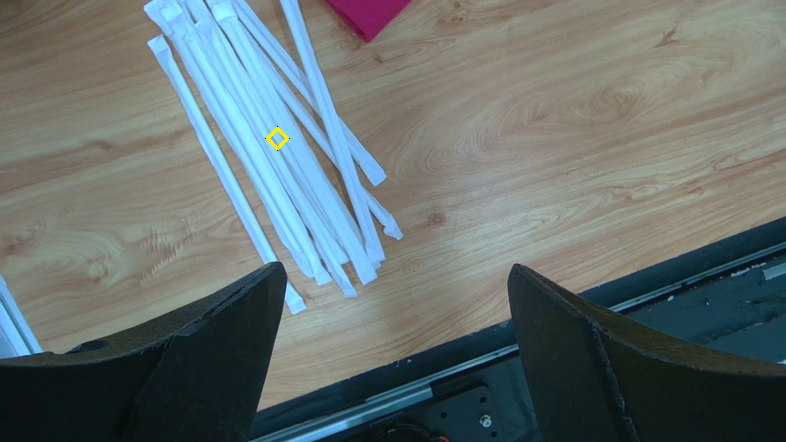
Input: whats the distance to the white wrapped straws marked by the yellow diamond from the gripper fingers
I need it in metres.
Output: 0.210 meters
